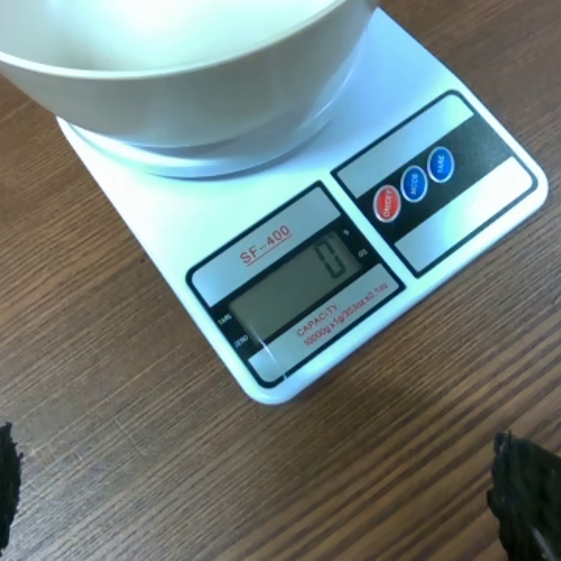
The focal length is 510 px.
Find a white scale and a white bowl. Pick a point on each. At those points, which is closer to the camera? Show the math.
White scale: at (301, 248), depth: about 20.1 cm
White bowl: at (197, 102), depth: about 14.4 cm
Comparison: 14.4 < 20.1
Answer: white bowl
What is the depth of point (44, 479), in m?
0.201
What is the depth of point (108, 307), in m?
0.221
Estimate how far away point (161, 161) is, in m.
0.198
